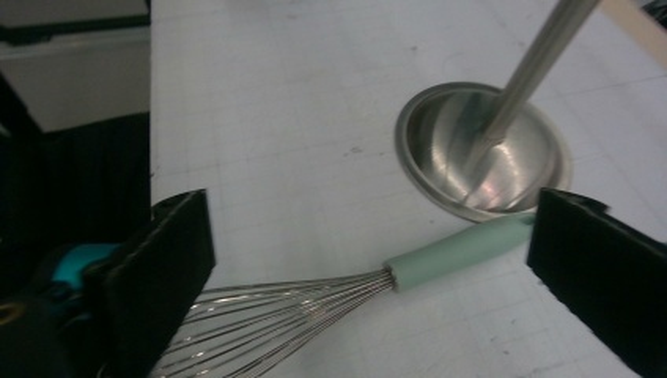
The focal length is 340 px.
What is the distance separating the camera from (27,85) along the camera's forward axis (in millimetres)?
1099

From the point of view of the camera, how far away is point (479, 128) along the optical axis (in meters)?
0.283

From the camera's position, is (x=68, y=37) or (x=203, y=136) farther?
(x=68, y=37)

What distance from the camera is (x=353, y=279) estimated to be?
22.5 centimetres

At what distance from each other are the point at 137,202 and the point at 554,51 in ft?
1.359

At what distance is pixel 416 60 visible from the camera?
1.105ft

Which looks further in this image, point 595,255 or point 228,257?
point 228,257

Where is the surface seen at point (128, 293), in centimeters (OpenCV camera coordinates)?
(-3.7, 1.9, 6.1)

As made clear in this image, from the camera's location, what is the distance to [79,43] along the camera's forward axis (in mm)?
1202

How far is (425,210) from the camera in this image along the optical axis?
0.255m

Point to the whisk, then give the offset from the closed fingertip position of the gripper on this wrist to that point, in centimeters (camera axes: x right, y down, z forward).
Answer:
(441, 255), offset (6.2, 3.8, 11.1)

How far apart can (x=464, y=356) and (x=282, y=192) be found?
16.3 centimetres

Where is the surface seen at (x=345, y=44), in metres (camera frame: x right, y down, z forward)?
(0.012, -0.146, 0.348)

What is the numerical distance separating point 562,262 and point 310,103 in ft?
0.840

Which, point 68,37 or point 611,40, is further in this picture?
point 68,37

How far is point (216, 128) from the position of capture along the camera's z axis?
0.289m

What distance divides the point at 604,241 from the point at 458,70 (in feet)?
0.983

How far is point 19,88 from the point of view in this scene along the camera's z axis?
1091 millimetres
